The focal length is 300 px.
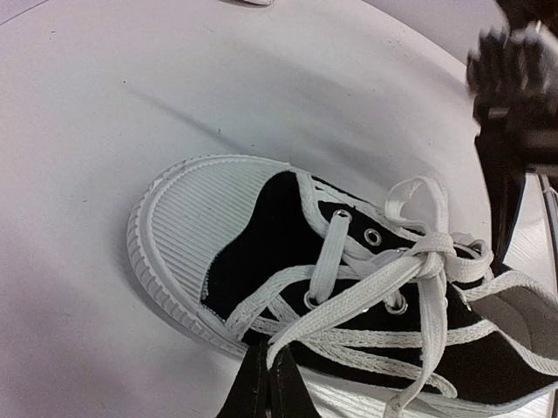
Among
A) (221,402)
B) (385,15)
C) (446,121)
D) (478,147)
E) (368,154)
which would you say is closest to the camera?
(221,402)

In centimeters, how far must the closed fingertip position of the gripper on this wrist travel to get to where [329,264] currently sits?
3.8

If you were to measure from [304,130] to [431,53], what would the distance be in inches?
14.54

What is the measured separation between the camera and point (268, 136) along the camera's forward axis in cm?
20.1

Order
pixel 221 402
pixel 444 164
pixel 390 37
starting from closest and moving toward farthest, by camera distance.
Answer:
pixel 221 402
pixel 444 164
pixel 390 37

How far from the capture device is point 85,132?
0.164m

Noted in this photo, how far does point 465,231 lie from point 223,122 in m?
0.208

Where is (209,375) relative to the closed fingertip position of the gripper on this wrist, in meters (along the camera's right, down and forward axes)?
(-0.028, 0.026, 0.024)

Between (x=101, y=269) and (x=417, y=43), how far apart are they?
0.533 m

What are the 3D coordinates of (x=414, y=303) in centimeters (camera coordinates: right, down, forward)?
(5.1, 3.6, 9.4)

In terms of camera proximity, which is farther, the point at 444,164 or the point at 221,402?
the point at 444,164

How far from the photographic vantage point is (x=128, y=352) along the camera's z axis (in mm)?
113

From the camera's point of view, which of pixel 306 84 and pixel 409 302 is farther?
pixel 306 84

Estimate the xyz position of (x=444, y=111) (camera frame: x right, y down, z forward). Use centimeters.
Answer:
(20.7, -11.1, 30.3)

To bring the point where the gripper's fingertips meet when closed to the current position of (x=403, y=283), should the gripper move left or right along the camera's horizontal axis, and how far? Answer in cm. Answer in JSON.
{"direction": "right", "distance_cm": 4.2}

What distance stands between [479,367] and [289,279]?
0.085 metres

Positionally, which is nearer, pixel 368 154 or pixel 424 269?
pixel 424 269

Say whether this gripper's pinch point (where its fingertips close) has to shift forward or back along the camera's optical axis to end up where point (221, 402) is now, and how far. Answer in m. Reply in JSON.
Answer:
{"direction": "forward", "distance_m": 0.018}

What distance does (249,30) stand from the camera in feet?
0.904

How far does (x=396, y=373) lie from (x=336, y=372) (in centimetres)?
2.1

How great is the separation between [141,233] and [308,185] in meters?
0.074

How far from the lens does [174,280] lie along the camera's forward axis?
0.101 m

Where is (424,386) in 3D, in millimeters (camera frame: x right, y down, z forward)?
(57, 68, 86)

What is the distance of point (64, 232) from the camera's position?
13.1cm

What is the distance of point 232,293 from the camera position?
10.0 cm

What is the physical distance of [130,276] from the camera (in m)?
0.131

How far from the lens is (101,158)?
15.8cm
